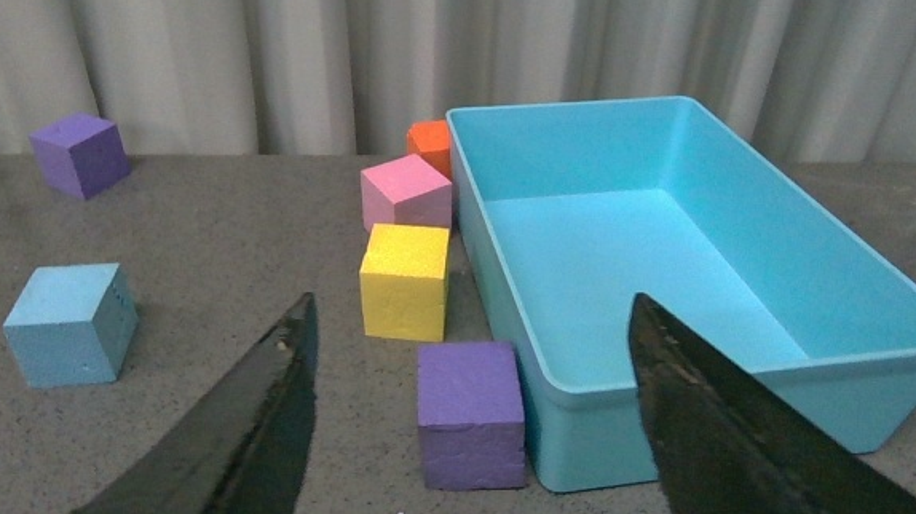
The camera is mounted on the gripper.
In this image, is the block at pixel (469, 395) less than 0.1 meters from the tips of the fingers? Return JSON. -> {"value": false}
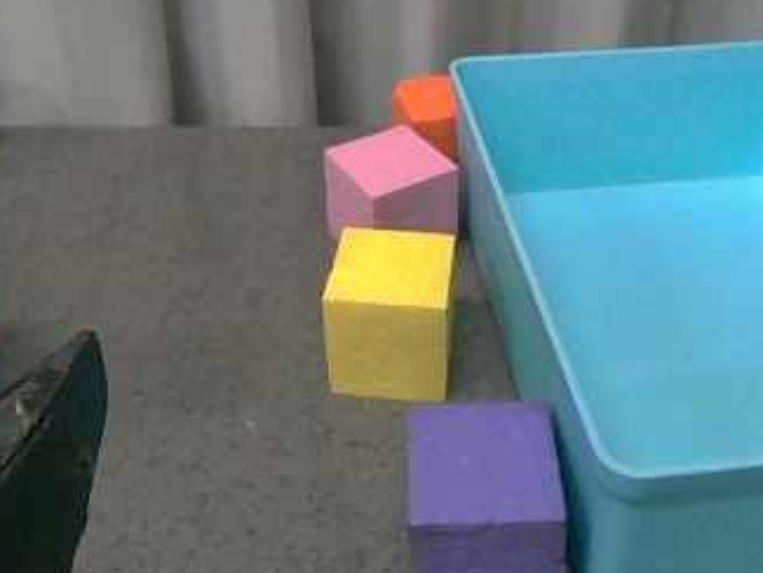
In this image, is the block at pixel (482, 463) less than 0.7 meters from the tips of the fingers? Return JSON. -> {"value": true}
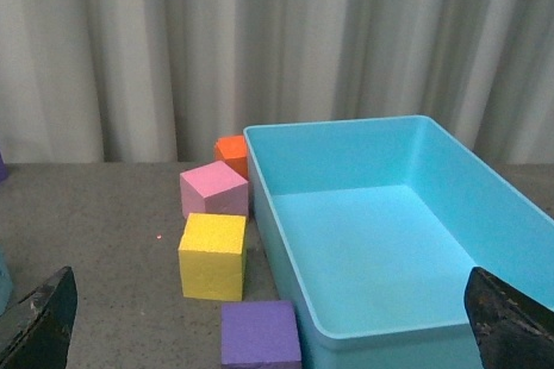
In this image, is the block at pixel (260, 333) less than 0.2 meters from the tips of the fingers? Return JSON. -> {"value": false}
